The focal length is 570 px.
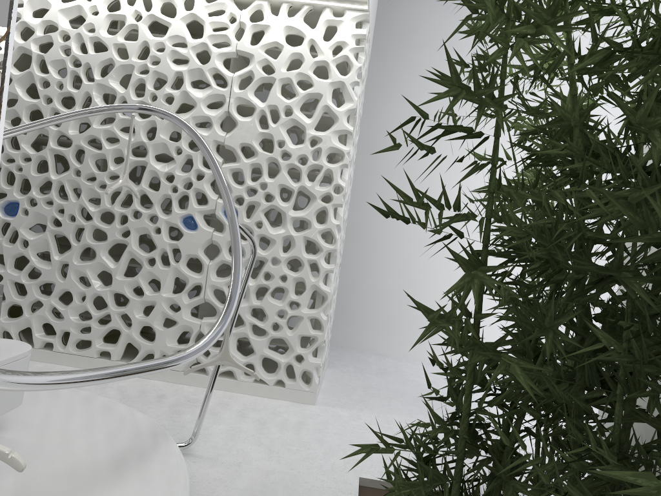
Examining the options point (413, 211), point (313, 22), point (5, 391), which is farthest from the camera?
point (413, 211)

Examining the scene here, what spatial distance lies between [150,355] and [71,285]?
89 cm

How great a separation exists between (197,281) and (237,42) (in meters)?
1.92

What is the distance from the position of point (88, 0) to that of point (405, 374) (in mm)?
4531

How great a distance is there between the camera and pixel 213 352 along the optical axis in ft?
15.1

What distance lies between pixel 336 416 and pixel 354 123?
2.30m

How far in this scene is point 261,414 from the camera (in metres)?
4.17

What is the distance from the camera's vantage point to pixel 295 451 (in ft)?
11.8

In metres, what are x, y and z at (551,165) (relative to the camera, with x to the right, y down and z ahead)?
(0.69, -0.26, 1.79)

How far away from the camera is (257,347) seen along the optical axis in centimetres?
457

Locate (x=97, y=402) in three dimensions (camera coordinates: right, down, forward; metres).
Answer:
(-1.44, 0.96, 3.55)

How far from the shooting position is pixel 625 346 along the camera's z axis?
4.78ft

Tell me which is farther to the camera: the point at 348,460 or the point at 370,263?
the point at 370,263

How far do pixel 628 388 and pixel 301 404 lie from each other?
3.40 m

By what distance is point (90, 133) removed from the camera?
461 cm

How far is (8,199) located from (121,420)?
240cm

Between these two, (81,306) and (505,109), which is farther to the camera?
(81,306)

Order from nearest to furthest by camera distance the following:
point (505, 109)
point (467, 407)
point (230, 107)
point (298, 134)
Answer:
point (467, 407)
point (505, 109)
point (230, 107)
point (298, 134)

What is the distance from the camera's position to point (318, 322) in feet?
15.6

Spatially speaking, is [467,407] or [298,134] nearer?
[467,407]

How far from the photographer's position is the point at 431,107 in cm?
665

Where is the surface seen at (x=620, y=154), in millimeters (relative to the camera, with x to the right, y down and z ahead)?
(856, -276, 1693)

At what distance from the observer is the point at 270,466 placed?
3.33 m
